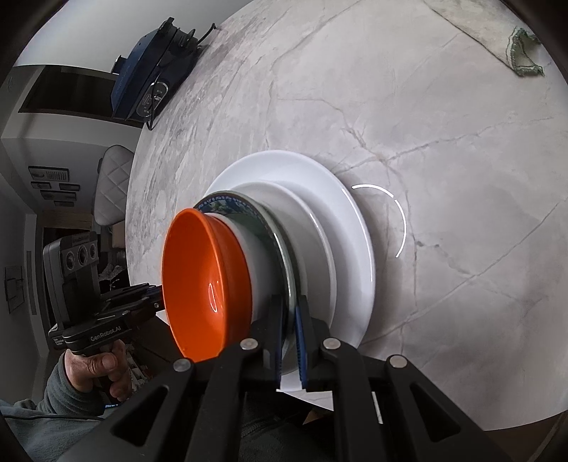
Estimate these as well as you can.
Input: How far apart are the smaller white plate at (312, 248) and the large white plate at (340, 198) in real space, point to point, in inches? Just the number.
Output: 1.5
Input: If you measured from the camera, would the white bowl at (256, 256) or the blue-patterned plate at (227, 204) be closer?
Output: white bowl
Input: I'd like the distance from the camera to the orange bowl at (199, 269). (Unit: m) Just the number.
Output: 0.176
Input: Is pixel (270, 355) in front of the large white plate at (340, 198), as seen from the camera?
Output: Yes.
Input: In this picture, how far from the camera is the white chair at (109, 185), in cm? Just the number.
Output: 89.7
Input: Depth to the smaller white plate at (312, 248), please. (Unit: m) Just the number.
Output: 0.139
